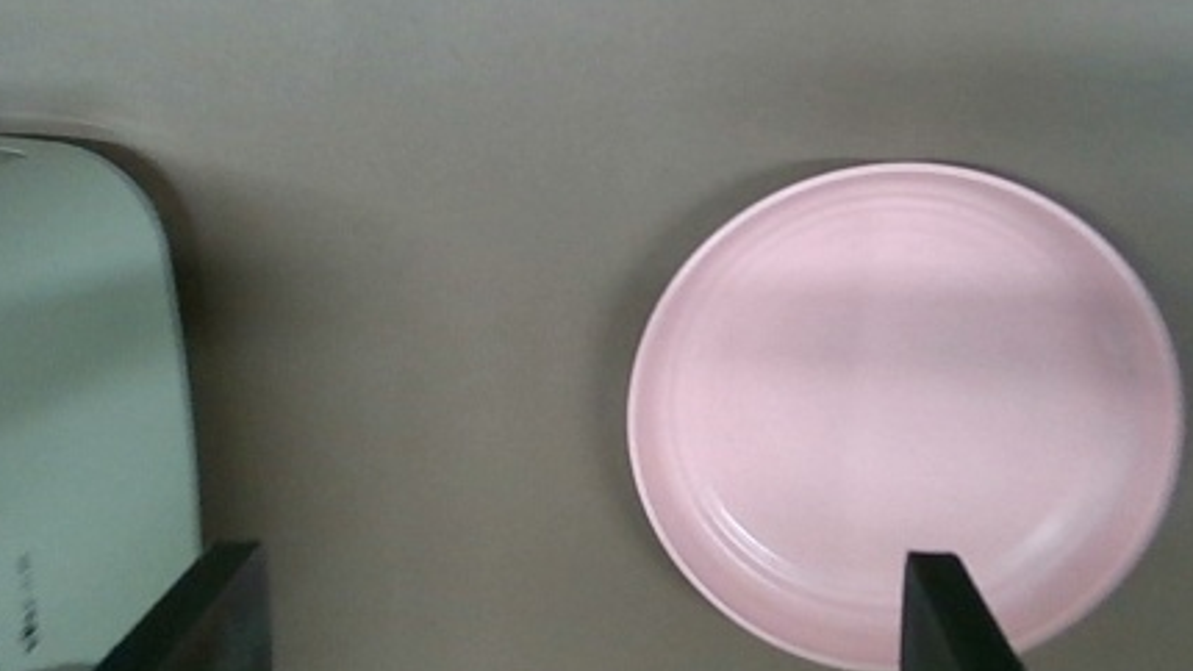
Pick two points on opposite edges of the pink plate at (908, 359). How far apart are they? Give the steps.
True span ≈ 20.5 cm
Edge pixels: (633, 464), (1176, 364)
Span in the image = √((1176 - 633)² + (464 - 364)²) = 552 px
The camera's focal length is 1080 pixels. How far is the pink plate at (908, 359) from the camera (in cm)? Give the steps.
Depth = focal length × true span / span in the image = 1080 × 20.5 / 552 = 40.1 cm
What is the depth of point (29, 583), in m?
0.325
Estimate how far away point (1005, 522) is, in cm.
41.7
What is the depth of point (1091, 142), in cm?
39.0
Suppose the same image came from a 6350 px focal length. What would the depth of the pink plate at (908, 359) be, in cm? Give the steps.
Depth = focal length × true span / span in the image = 6350 × 20.5 / 552 = 235.8 cm
